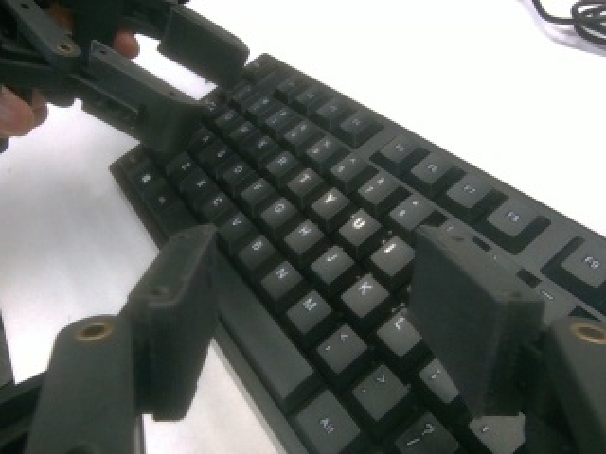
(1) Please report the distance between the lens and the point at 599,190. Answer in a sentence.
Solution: It's about 18cm away.
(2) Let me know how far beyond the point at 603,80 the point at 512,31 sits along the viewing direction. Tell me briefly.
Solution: 4cm farther.
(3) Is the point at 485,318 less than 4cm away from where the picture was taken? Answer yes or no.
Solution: no
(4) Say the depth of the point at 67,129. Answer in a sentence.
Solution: I'd estimate 31cm.
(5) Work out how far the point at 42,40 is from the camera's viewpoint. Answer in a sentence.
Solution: It's 13cm away.
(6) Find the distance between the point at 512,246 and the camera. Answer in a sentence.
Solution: The camera is 15cm from the point at 512,246.
